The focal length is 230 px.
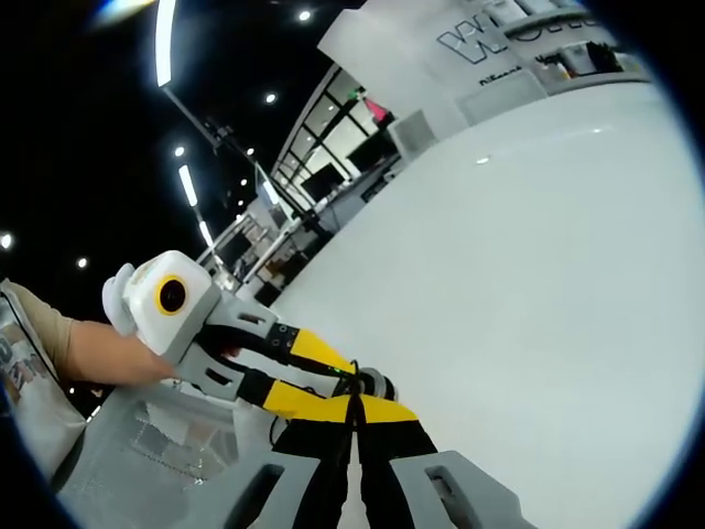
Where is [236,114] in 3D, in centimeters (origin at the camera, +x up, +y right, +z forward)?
(221.0, -156.6, 219.5)

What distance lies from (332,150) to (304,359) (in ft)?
13.341

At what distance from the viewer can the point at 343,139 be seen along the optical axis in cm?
321.2

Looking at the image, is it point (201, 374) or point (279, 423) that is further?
point (279, 423)

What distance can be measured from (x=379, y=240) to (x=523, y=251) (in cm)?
26.7

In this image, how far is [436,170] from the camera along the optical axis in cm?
52.0

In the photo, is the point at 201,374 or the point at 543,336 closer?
the point at 543,336

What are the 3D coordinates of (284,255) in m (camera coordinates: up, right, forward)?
(0.402, -1.083, 3.479)

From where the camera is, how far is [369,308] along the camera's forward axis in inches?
9.81

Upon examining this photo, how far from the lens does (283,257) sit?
3.498m

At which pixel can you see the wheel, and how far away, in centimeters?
[378,386], 13.2 centimeters

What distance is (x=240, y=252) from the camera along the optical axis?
130.13 inches

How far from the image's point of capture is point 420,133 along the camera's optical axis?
141.8cm

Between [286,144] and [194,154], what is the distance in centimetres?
191.5

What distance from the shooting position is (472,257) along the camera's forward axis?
0.190 m

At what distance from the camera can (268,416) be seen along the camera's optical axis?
0.696ft

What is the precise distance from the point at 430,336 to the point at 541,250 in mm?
110

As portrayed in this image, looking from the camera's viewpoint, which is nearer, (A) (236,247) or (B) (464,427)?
(B) (464,427)
